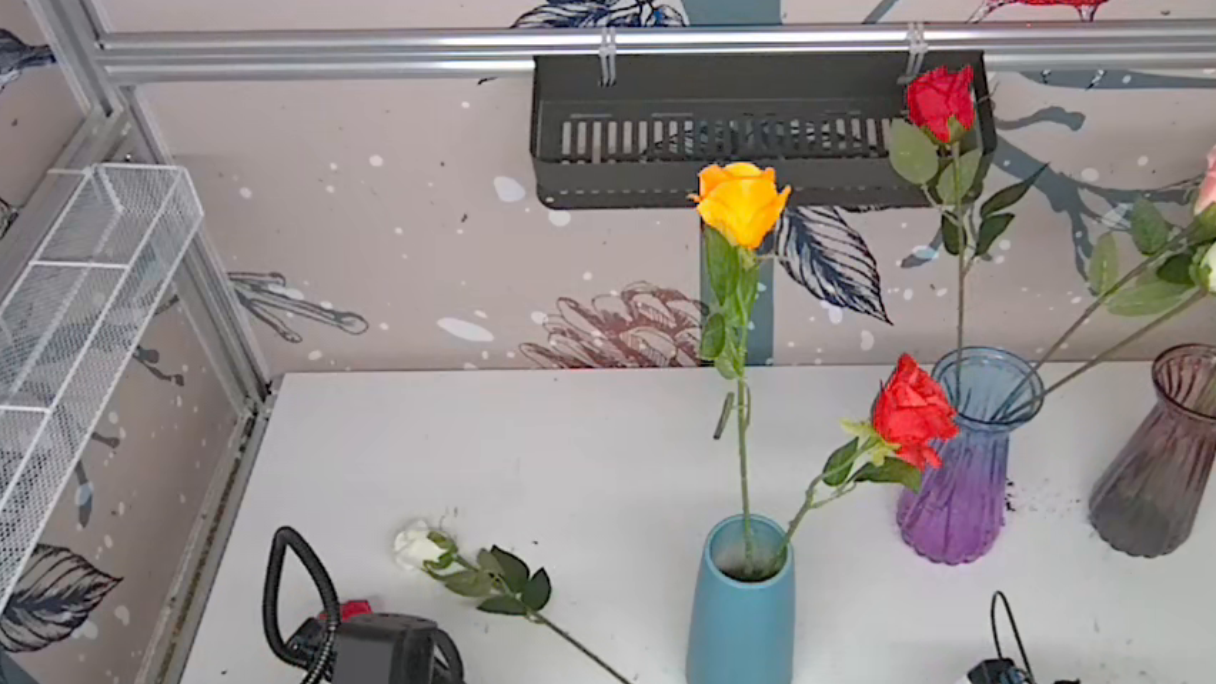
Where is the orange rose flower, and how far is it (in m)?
(735, 203), 0.733 m
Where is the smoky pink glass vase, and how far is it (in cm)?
(1149, 489), 101.4 cm
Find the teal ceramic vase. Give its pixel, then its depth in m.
(740, 669), 0.944 m
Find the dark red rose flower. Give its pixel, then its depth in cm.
(935, 144), 86.9 cm
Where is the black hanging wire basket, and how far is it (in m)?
(648, 133), 1.104 m
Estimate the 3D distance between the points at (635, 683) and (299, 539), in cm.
39.2
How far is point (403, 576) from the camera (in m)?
1.056
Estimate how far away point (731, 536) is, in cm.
84.9
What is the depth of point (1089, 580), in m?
1.097
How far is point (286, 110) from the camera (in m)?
1.035
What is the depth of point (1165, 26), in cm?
97.2
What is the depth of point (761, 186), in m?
0.736
